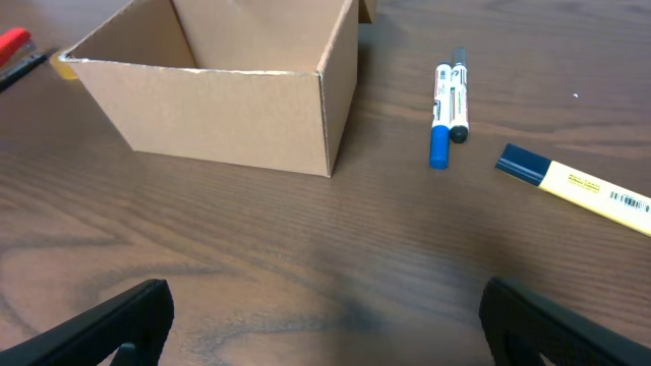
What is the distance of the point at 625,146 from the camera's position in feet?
0.888

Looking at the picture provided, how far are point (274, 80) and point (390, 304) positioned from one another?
0.158 meters

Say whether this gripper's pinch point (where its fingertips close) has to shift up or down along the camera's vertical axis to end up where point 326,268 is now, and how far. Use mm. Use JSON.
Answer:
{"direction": "down", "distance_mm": 24}

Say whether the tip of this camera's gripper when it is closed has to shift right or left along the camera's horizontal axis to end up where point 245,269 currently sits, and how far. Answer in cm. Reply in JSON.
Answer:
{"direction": "left", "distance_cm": 5.3}

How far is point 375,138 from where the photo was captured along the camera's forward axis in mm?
298

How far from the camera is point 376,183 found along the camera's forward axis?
26.6cm

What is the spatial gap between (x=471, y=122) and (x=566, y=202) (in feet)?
0.335

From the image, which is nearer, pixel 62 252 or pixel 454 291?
pixel 454 291

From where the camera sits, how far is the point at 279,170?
28.3 centimetres

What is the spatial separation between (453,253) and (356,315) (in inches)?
3.09

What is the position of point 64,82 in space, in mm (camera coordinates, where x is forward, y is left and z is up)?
(393, 311, 119)

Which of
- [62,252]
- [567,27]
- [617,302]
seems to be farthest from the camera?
[567,27]

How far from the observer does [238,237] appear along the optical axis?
0.798ft

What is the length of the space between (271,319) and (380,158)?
0.155 metres

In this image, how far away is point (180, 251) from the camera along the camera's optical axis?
23.9 cm

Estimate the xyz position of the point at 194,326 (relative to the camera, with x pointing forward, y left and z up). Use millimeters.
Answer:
(205, 80, -91)

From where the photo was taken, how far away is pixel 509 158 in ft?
0.831

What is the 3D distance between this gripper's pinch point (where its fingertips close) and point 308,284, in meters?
0.127

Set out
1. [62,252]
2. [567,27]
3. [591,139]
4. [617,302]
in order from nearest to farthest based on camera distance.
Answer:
[617,302] < [62,252] < [591,139] < [567,27]

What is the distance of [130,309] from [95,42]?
26.4cm

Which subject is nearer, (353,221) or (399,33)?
(353,221)

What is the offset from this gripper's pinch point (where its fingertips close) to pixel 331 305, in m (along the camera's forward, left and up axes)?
(0.113, -0.006, -0.043)

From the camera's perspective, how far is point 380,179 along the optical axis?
0.879 ft

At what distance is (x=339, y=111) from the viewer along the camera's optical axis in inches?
10.64

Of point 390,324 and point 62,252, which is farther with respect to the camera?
point 62,252

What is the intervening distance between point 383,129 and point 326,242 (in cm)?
12.6

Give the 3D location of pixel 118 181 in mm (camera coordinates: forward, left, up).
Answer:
(287, 179, 0)
